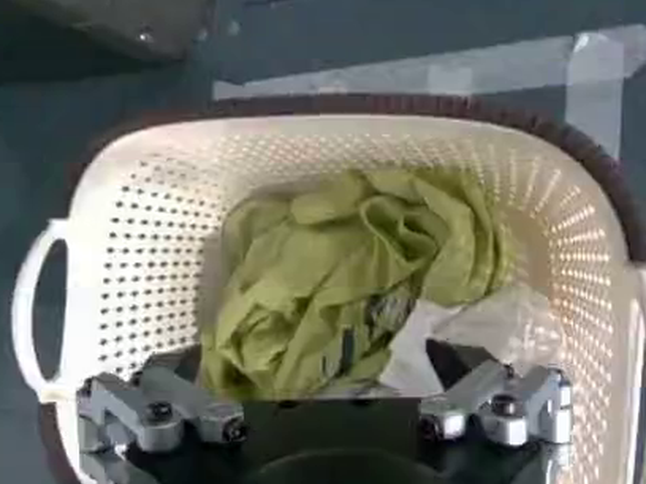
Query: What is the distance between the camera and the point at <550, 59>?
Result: 37.0 cm, roughly.
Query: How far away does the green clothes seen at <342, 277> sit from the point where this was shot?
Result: I'd estimate 35.9 cm.
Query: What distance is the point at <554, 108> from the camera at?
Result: 36.8 cm or so.
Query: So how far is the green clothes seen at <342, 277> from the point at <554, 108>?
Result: Around 18.8 cm.
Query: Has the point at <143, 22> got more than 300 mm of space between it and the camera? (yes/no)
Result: Yes.
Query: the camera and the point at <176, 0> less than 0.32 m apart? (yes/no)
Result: No.
